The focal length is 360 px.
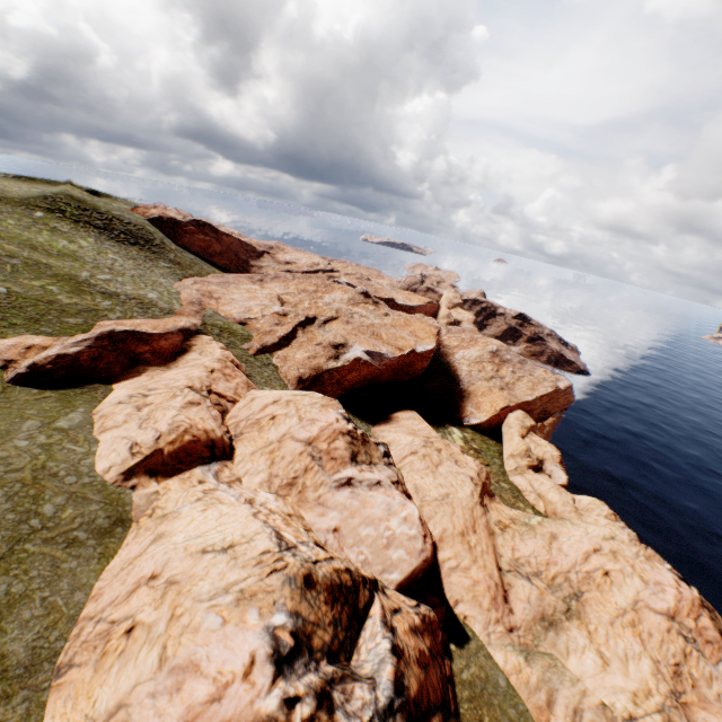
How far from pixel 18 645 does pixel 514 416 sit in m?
50.8

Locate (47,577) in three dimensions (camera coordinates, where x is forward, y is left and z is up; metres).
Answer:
(14.01, 12.15, -8.38)

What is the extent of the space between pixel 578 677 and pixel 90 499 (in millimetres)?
26335

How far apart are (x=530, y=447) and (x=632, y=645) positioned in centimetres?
2670

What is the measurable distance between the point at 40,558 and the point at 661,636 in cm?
3355

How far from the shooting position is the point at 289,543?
46.4 feet

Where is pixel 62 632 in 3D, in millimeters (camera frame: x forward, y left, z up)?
(12820, 10597, -9635)

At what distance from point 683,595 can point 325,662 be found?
26.0 meters

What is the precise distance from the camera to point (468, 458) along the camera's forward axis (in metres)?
34.5

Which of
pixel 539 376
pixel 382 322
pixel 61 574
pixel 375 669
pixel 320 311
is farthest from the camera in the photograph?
pixel 539 376

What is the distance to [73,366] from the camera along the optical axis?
25.6 m

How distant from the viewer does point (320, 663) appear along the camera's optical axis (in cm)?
1121

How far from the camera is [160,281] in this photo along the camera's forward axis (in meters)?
48.9

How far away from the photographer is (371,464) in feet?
81.7

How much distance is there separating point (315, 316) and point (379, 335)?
9.76 m

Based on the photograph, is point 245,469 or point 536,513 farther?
point 536,513

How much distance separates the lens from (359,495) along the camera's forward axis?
2231 cm

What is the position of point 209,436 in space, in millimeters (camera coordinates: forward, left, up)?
(22688, 9536, -4715)

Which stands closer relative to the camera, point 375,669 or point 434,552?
point 375,669

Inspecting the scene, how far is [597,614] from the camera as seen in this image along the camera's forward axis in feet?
76.3

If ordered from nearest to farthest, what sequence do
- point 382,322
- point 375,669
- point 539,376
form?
point 375,669 < point 382,322 < point 539,376

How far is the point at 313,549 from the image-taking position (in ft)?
47.6

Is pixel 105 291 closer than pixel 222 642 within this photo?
No
